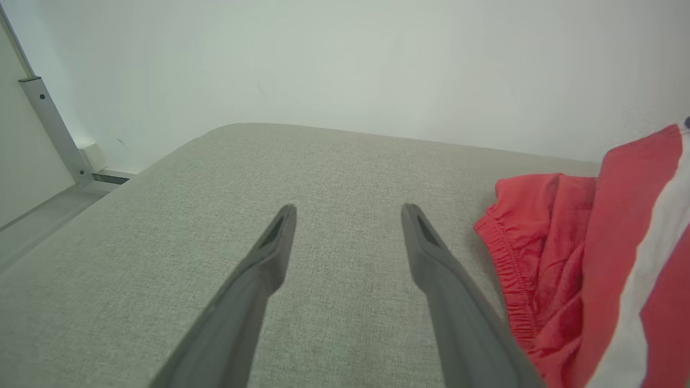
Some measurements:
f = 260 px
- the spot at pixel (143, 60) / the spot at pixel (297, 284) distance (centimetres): 76.4
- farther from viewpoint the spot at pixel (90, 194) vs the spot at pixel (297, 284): spot at pixel (90, 194)
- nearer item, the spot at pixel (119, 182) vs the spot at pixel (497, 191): spot at pixel (497, 191)
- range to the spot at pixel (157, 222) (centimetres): 26.0
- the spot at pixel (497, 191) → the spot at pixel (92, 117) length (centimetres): 105.9
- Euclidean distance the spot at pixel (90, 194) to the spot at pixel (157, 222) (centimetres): 83.6
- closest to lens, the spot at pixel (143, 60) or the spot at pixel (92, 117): spot at pixel (143, 60)
